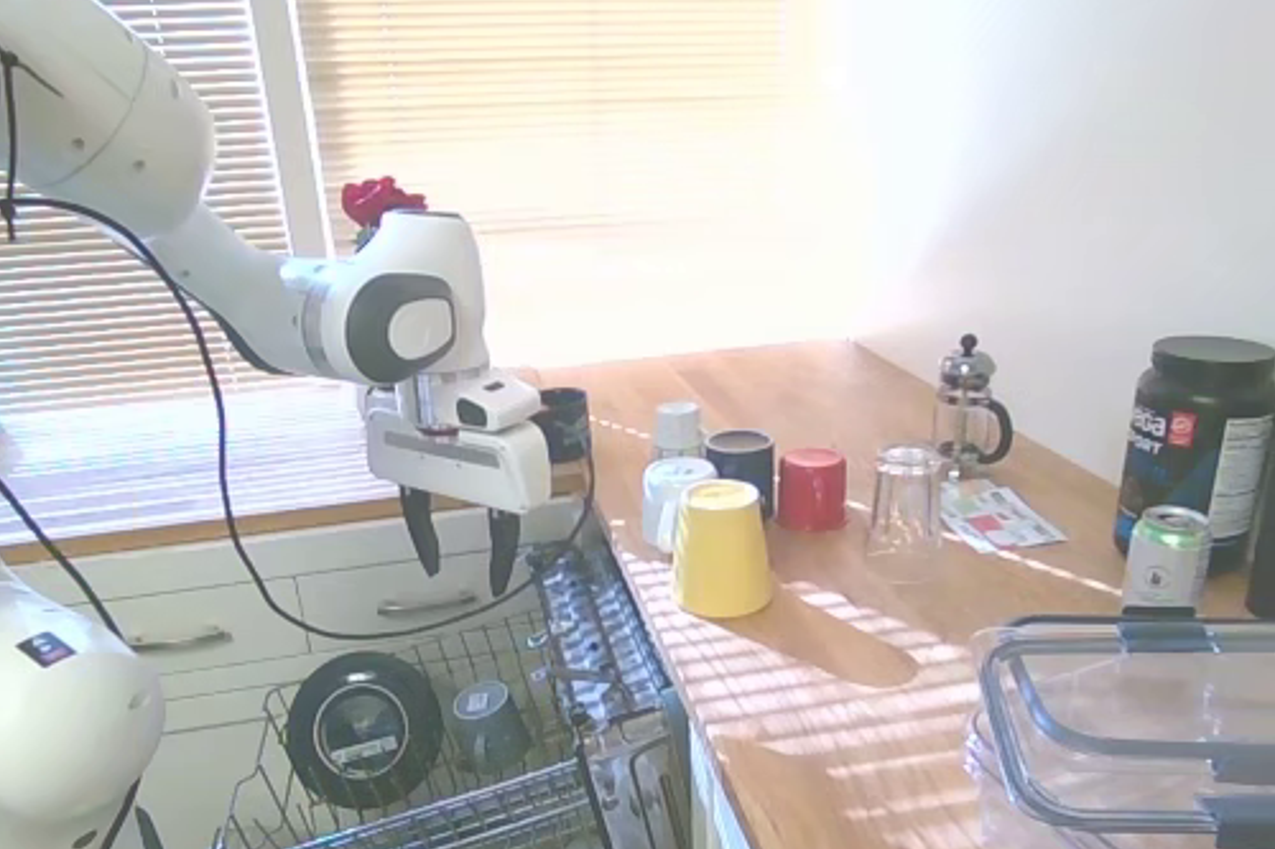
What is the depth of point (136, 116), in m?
0.55
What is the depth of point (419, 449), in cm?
91.7
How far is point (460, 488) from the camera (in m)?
0.90
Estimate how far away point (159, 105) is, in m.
0.56
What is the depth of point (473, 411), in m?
0.84
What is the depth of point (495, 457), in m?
0.87
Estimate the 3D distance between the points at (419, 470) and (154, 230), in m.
0.36
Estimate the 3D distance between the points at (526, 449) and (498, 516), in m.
0.08
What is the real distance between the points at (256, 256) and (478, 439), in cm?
22.9
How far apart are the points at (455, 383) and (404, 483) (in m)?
0.15
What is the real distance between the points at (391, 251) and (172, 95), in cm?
23.0
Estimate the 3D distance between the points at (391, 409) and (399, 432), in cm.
2.2
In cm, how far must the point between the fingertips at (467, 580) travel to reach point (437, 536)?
5.4
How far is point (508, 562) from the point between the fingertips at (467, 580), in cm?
5.9
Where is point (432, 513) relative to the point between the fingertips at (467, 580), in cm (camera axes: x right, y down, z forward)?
-3.5, -6.5, 0.0
